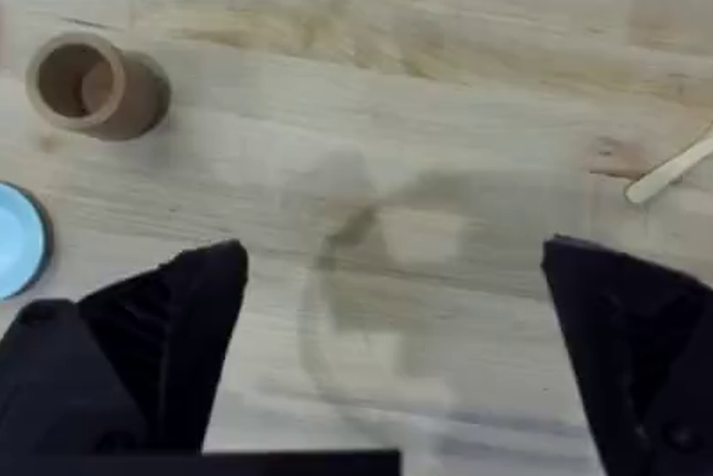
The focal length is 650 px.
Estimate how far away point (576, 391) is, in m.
0.442
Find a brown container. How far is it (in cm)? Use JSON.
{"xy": [90, 85], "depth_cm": 42.2}
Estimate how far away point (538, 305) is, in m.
0.442
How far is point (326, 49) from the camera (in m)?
0.441
